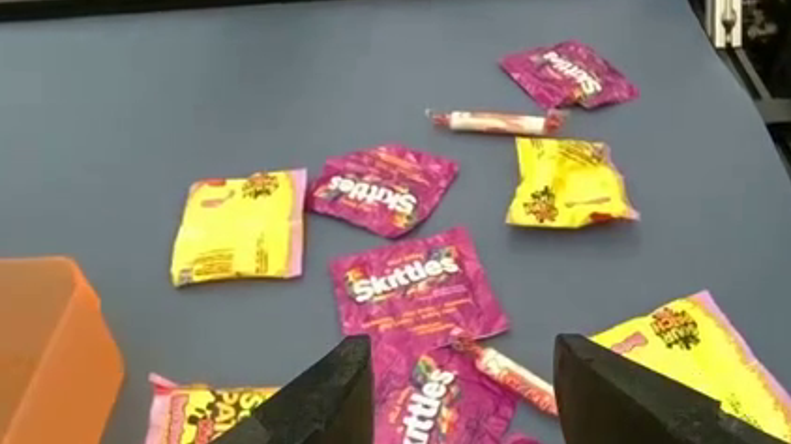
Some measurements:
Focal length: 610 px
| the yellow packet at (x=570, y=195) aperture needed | 6.0 cm. |
